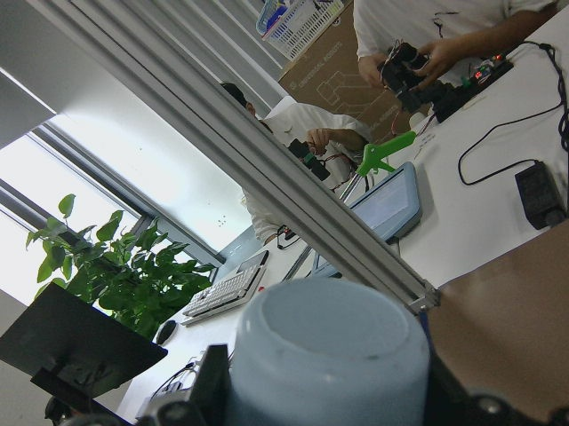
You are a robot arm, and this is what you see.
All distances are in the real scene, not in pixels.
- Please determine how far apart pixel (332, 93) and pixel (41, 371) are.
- 2.019 meters.
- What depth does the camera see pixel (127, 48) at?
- 0.397 meters.
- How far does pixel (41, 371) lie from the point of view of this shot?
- 1.021 meters.
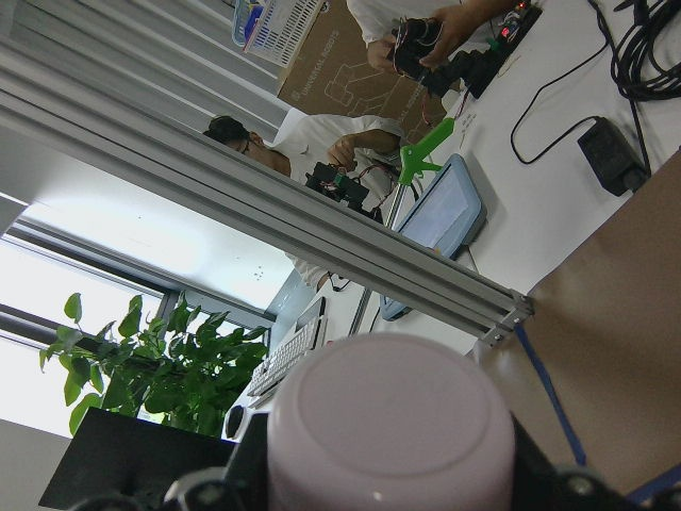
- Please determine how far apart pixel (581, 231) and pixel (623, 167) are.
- 0.096 meters.
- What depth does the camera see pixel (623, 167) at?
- 0.586 meters.
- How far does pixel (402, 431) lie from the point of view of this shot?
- 0.108 meters.
